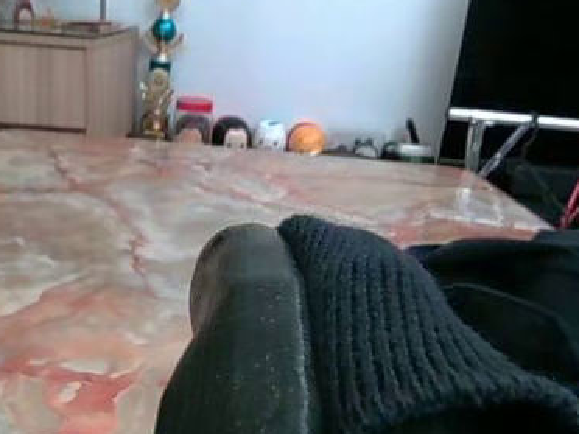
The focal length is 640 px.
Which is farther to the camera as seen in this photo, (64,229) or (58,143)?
(58,143)

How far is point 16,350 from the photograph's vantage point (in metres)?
0.430

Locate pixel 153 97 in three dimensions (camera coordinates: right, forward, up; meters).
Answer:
(-0.341, 1.547, 0.298)

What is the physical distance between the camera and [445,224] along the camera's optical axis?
2.689 feet

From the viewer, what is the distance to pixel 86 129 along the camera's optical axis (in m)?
1.128

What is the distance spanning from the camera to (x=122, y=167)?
0.901 m

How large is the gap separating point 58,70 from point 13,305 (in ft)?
2.329

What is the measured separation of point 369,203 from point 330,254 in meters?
0.800

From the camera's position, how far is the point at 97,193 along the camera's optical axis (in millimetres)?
775

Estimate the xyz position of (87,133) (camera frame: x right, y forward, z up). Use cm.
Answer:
(-37.1, 113.3, 15.4)

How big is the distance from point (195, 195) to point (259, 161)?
22.4 centimetres

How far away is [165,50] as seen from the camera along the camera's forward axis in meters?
1.595

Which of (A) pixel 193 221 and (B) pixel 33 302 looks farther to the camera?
(A) pixel 193 221

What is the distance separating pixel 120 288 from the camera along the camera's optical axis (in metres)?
0.538

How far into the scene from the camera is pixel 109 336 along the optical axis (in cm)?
46.2

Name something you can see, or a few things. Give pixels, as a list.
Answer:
- black knit cloth [410, 363]

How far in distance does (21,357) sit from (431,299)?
415 millimetres

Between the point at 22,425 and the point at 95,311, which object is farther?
the point at 95,311
